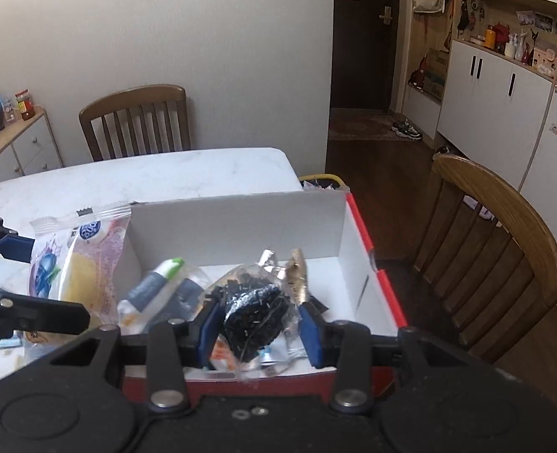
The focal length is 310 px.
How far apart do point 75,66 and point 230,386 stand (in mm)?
1376

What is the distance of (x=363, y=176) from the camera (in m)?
2.054

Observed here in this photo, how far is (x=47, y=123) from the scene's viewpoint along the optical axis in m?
1.086

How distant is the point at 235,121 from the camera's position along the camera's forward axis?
4.215ft

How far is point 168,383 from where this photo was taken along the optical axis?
5.8 cm

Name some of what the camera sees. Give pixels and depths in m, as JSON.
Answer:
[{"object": "yellow-rimmed bin", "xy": [322, 180], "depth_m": 1.458}, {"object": "gold clip", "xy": [299, 280], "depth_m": 0.313}, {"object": "green-capped tube", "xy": [155, 285], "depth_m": 0.296}, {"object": "box", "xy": [234, 222], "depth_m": 0.373}]

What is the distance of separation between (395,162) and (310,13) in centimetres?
146.2

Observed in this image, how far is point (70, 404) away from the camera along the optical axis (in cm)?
4.3

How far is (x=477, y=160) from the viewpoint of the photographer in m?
1.827

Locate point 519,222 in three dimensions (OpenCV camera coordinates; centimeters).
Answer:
(49.9, -1.3, 50.2)

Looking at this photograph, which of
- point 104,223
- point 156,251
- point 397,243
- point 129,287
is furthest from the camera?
point 397,243

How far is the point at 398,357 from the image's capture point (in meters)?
0.080

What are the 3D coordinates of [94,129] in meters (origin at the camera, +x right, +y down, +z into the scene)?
(-0.762, -0.413, 1.097)

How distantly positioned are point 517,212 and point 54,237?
0.727 metres

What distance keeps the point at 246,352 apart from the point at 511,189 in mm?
655

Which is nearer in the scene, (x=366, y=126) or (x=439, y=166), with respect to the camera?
(x=439, y=166)

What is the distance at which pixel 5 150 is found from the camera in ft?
2.626

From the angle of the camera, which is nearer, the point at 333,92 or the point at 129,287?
the point at 129,287
